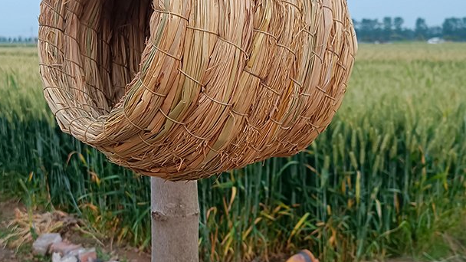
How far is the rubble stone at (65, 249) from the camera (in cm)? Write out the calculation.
Endpoints: (51, 253), (78, 244)
Physical size ≈ 14.7 cm
Size in the image = sqrt((78 - 51)^2 + (253 - 244)^2) = 28 px
Focal length ≈ 480 px
Depth = focal length * physical size / size in the image = 480 * 14.7 / 28 = 252.0 cm
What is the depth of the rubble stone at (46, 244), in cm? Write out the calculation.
Endpoints: (34, 253), (58, 233)
Physical size ≈ 16.6 cm
Size in the image = sqrt((58 - 34)^2 + (253 - 233)^2) = 31 px
Depth = focal length * physical size / size in the image = 480 * 16.6 / 31 = 257.0 cm
